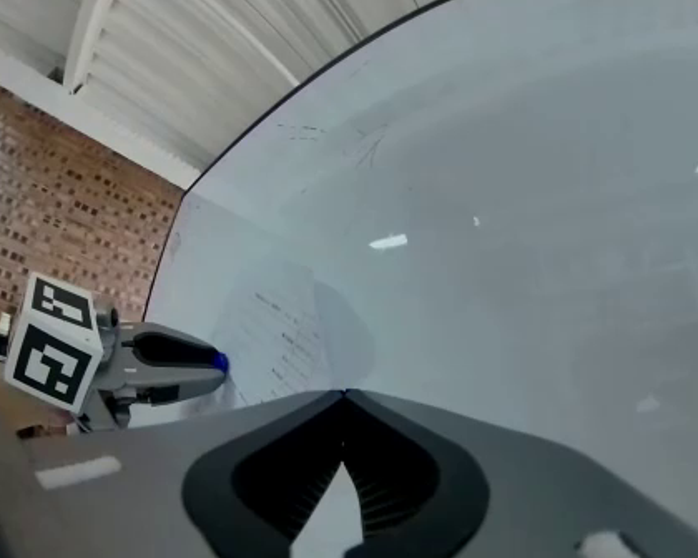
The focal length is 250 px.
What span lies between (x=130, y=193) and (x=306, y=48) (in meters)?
1.44

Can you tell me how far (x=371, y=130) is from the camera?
215 millimetres

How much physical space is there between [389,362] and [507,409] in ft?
0.22

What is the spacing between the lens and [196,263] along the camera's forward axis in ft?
1.29

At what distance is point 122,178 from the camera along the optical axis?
127.3cm

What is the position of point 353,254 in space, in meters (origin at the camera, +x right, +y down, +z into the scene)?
(0.003, -0.018, 0.185)

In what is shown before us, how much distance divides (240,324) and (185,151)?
209.8 centimetres

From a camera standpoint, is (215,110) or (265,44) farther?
(215,110)

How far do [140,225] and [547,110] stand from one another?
2012 millimetres

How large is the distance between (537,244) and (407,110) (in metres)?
0.16

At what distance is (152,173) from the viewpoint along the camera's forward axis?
144.3cm

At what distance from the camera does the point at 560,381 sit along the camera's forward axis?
0.299 feet

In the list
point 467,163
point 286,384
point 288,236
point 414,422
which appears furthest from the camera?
point 288,236

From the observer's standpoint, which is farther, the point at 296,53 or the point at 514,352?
the point at 296,53

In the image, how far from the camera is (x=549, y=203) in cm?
11.3

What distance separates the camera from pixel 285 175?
287 millimetres

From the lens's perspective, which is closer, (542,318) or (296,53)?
(542,318)

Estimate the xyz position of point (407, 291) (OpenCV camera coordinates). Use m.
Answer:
(0.036, 0.008, 0.151)

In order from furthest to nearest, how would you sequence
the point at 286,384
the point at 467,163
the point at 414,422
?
the point at 286,384
the point at 467,163
the point at 414,422

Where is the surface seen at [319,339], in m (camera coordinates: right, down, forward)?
(-0.021, 0.044, 0.180)

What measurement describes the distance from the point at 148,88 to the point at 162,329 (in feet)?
6.43

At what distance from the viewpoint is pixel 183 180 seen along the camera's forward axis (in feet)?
5.38

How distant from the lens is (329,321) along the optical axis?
0.18 meters
